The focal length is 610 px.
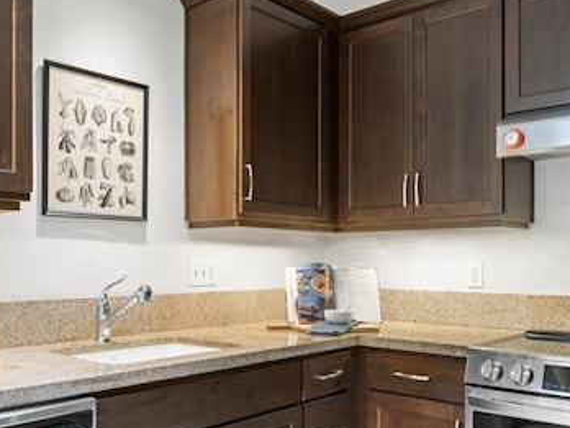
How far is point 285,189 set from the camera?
273 centimetres

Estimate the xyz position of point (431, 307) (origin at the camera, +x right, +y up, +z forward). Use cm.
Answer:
(71, -46, 294)

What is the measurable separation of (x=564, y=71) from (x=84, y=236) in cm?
191

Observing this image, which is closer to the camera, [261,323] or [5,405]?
[5,405]

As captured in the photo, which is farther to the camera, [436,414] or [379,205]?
[379,205]

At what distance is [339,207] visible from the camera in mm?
3001

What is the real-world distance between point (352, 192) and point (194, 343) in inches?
43.2

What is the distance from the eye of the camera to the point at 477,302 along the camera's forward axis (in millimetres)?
2800

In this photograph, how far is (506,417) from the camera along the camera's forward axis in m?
2.01

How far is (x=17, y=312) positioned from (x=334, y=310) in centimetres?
130

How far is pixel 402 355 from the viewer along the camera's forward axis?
92.4 inches

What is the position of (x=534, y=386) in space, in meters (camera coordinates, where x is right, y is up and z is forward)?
(0.81, -0.56, 1.95)

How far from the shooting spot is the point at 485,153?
2539 mm

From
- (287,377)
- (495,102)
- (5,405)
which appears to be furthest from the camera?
(495,102)

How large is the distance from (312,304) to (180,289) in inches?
23.2

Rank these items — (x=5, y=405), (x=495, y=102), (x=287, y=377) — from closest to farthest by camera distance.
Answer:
1. (x=5, y=405)
2. (x=287, y=377)
3. (x=495, y=102)

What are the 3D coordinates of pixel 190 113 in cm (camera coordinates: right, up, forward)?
(-41, 43, 269)

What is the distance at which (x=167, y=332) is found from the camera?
98.3 inches

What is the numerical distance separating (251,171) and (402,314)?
1.10 m

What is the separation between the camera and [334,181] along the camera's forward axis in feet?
9.87

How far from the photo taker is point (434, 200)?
2.67 m

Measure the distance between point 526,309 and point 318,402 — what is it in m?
1.05
